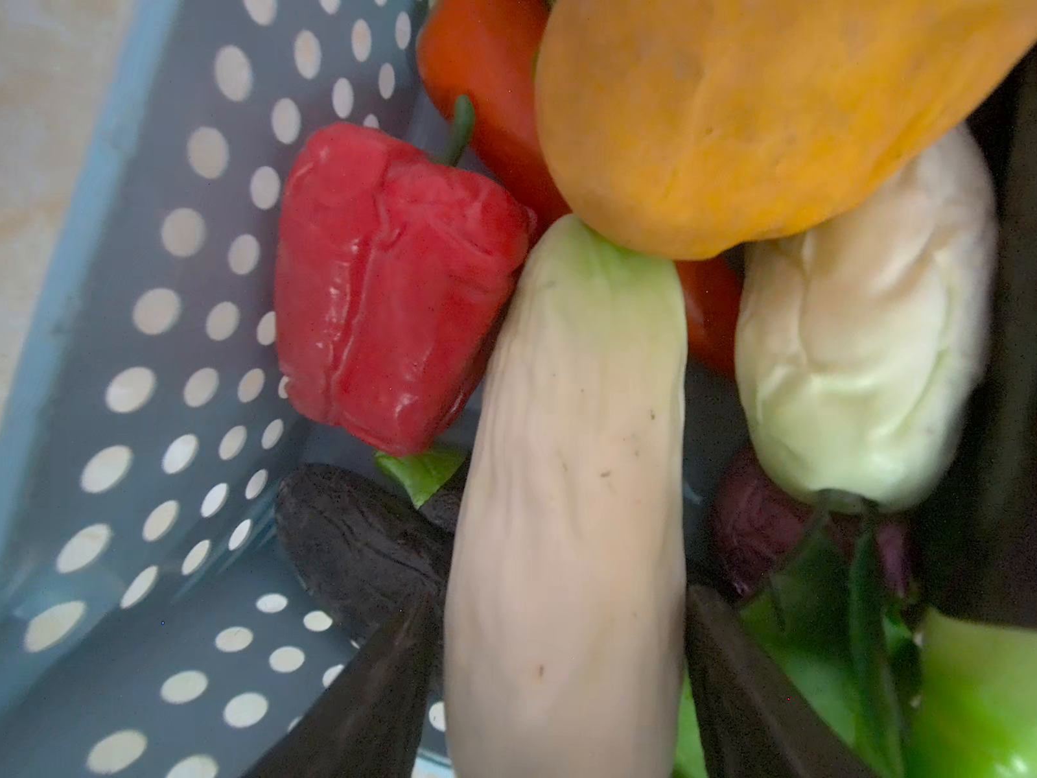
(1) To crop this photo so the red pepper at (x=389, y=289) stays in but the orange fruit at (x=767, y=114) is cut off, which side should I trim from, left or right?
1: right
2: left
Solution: 1
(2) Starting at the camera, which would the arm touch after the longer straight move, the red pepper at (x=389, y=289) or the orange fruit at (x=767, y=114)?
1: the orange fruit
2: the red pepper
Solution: 2
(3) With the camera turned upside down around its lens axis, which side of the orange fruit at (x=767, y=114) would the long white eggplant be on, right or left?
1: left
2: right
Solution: 2
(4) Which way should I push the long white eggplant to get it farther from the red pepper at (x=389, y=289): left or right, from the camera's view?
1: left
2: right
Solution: 2
